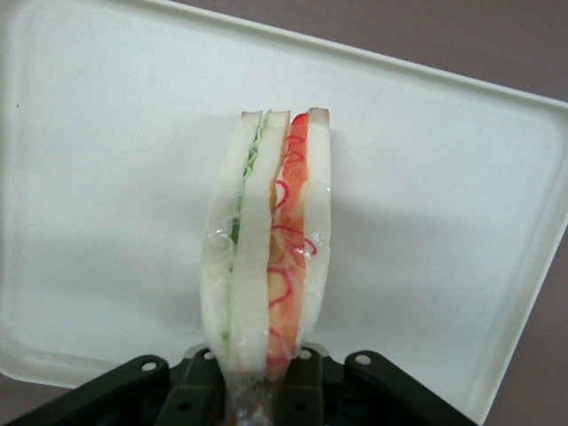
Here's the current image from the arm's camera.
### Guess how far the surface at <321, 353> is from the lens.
119 millimetres.

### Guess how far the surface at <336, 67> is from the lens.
216 millimetres.

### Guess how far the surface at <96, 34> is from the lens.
207 millimetres.

